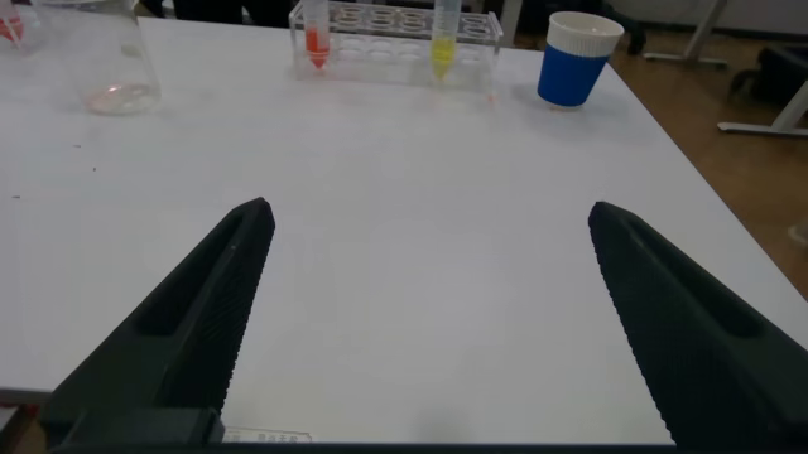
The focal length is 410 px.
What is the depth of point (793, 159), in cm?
187.6
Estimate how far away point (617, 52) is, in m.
2.76
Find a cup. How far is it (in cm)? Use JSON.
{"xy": [585, 33], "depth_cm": 41.6}
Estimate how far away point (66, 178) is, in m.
0.34
